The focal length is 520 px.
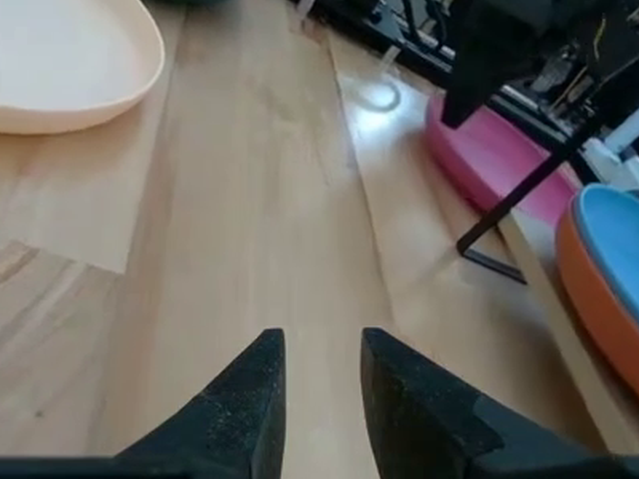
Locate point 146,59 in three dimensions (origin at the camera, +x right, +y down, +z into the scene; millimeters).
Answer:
(-98, -101, 288)

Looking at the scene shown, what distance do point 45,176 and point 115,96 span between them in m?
0.078

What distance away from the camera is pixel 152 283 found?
198 mm

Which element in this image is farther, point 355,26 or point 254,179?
point 355,26

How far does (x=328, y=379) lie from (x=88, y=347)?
9.8 centimetres

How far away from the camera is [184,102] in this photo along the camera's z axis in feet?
0.968

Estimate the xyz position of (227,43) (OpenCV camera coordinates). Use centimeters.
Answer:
(-6.7, -14.2, 37.6)

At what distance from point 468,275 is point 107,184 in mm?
235

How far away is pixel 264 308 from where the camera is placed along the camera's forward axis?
0.732 feet

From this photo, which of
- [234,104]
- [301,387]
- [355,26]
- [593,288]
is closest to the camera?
[301,387]

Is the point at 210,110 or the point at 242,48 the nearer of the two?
the point at 210,110

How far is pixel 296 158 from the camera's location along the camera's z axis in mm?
324

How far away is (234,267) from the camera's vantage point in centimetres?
23.0

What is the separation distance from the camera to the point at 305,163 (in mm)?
327

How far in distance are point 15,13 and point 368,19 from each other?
36.7 centimetres

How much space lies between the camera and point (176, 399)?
0.561 ft

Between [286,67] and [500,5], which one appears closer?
[500,5]

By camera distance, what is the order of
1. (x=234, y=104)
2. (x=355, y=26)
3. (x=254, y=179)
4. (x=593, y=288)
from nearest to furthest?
1. (x=593, y=288)
2. (x=254, y=179)
3. (x=234, y=104)
4. (x=355, y=26)

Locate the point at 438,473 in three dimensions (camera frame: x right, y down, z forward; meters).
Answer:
(0.015, 0.030, 0.067)

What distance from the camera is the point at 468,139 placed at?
516 millimetres

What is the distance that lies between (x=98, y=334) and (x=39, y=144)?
94 millimetres

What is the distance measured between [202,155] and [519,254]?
0.642ft

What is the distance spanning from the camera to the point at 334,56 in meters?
0.480
